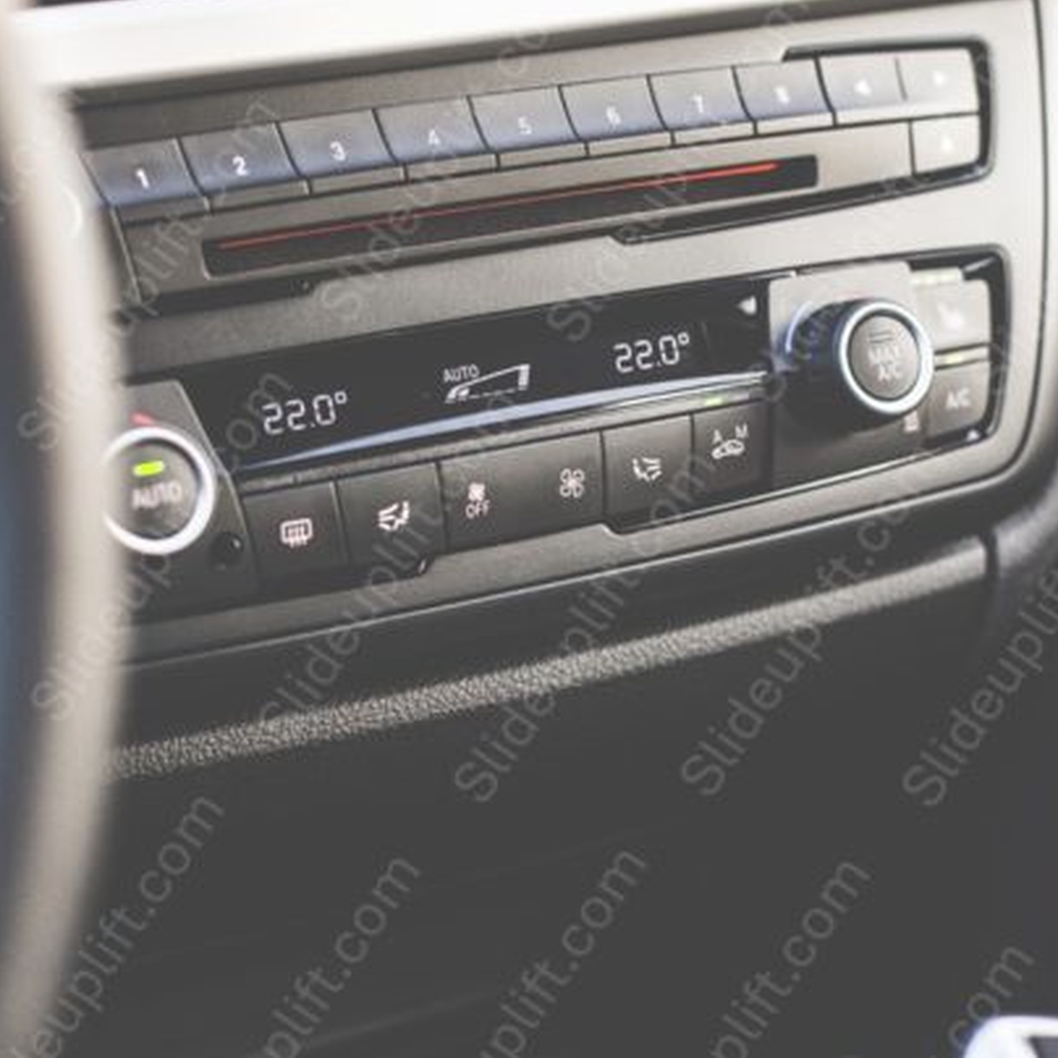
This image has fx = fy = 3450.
**Question:** open gripper how much for the rotary temperature dial located at (x=865, y=360)? Answer in cm.
**Answer:** 3.1 centimeters

**Question:** Give me the longest visible dimension of the cd slot located at (x=504, y=216). Answer in cm.
**Answer:** 12.5 centimeters

**Question:** Estimate the actual length of the button row located at (x=551, y=129). Answer in cm.
**Answer:** 18.0 centimeters

**Question:** What's the z-distance of the cd slot located at (x=504, y=216) from the camera? Answer in cm.
**Answer:** 70.4 centimeters

**Question:** The climate control panel located at (x=548, y=422) length? Answer in cm.
**Answer:** 18.6 centimeters

**Question:** how long the digital display screen located at (x=472, y=375) in real life
Answer in cm.
**Answer:** 11.7 centimeters

**Question:** Camera distance of the digital display screen located at (x=472, y=375)? Answer in cm.
**Answer:** 71.0 centimeters

